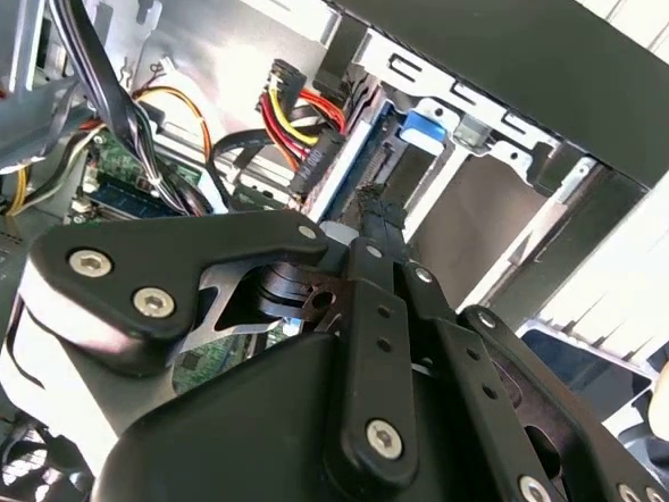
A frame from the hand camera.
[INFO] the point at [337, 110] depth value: 23 cm
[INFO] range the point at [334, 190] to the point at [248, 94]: 16 cm
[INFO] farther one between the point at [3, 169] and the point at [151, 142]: the point at [151, 142]
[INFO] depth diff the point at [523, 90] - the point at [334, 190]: -5 cm
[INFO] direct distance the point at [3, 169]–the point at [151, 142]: 7 cm
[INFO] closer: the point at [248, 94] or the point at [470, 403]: the point at [470, 403]
